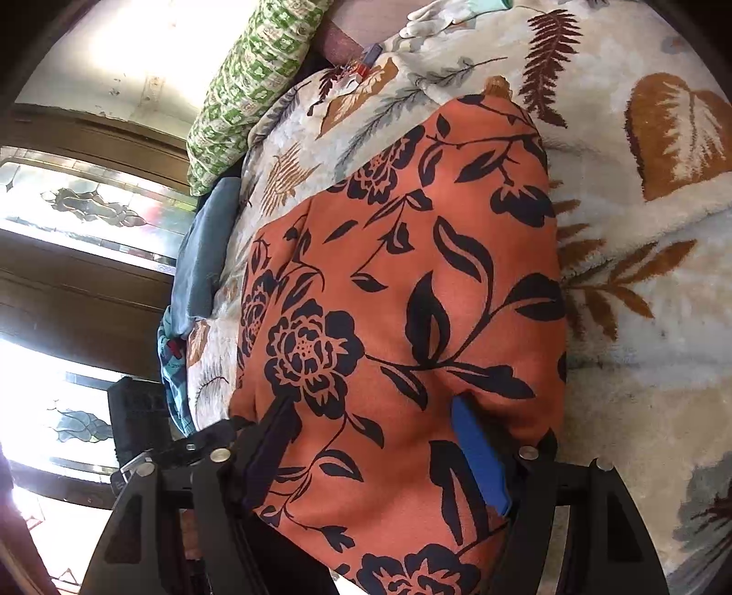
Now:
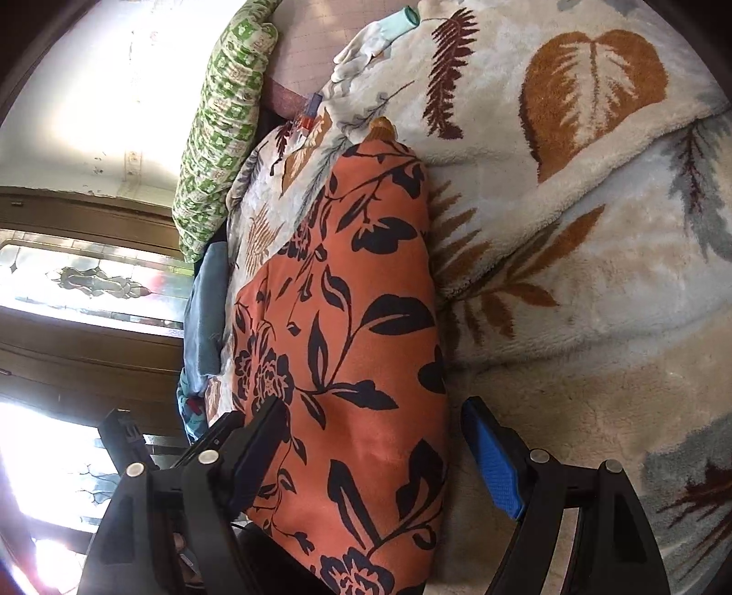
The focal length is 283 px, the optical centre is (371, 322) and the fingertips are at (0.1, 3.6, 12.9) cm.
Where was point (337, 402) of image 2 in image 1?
[453, 382]
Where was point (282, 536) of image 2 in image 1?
[296, 529]
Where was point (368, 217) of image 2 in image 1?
[509, 178]
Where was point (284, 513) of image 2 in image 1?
[314, 502]
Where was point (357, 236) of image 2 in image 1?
[498, 197]
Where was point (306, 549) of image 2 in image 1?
[338, 546]
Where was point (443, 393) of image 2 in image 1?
[565, 386]
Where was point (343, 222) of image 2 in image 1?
[467, 173]
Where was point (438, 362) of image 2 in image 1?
[566, 355]
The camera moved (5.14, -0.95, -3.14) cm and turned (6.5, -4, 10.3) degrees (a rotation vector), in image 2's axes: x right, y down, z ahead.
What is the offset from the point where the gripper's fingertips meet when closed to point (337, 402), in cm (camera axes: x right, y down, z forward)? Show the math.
Same point in image 1: (453, 382)
Lens distortion: small
Without the rotation = (453, 382) rotated by (-6.5, 4, -10.3) degrees = (491, 400)
Disparity in x = 491 - 337 = 154 px
Pixels from centre = 491 - 371 = 120 px
Depth = (focal length · move right - pixels from centre · move ahead) / disparity = (283 · 5.14 - 120 · (-3.14)) / 154 = (1454.62 - (-376.8)) / 154 = 1831.42 / 154 = 11.9 cm
Right of the camera = (x - centre x) · depth / focal length = (337 - 371) · 11.9 / 283 = -1.4 cm
Down from the camera = (y - centre y) · depth / focal length = (402 - 322) · 11.9 / 283 = 3.4 cm
Offset = (right, down, depth) - fingertips = (-1.4, 3.4, 11.9) - (0.1, 3.6, 12.9) = (-1.5, -0.2, -1.0) cm
Between the fingers? yes
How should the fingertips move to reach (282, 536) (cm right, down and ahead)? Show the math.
Same point in image 1: (296, 529)
Lens distortion: too large to triangulate
Depth by eye ≈ 14.5 cm
Right of the camera ≈ -6.1 cm
Down from the camera ≈ 14.6 cm
Offset = (right, down, depth) - fingertips = (-6.1, 14.6, 14.5) - (0.1, 3.6, 12.9) = (-6.2, 11.0, 1.6) cm
Between the fingers? no
